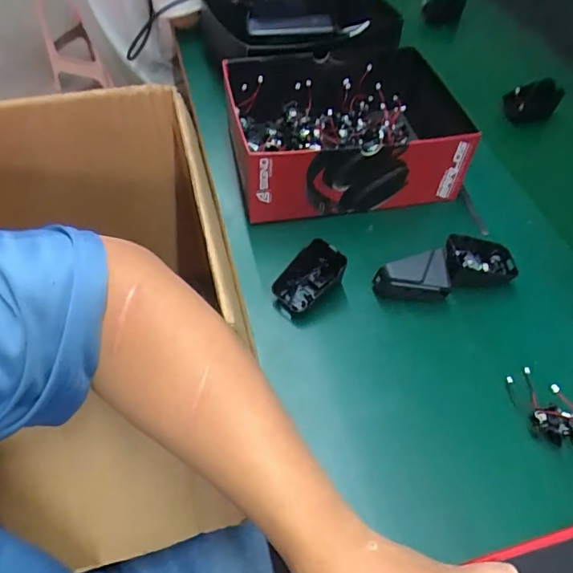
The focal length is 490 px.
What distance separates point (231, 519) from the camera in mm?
423

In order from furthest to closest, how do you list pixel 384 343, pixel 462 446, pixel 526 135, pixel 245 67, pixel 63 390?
pixel 526 135, pixel 245 67, pixel 384 343, pixel 462 446, pixel 63 390

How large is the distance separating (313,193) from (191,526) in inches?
13.01

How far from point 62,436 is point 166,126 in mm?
372

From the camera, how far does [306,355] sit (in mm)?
438

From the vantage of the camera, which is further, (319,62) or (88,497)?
(319,62)

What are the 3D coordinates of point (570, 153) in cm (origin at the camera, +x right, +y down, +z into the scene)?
(37.7, -17.7, 64.8)

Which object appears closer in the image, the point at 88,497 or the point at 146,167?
the point at 88,497

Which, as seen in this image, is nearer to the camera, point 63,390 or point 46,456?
point 63,390

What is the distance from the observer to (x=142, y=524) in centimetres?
40.8

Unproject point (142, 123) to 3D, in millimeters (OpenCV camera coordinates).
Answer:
(-173, -195, 584)

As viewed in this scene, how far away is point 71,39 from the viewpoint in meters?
1.485

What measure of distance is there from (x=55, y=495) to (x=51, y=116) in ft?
1.368

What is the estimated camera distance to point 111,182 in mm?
651

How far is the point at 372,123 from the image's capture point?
1.930 feet

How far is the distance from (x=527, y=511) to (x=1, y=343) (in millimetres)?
361

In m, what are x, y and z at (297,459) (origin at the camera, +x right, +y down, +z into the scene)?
(0.007, 0.110, 0.311)

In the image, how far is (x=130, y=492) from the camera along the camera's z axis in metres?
0.406

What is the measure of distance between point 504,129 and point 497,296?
282 mm

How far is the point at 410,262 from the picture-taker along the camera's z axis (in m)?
0.441

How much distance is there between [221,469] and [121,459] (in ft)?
0.461

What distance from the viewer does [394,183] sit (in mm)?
510

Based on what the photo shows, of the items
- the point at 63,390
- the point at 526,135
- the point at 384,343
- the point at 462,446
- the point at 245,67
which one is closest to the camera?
the point at 63,390
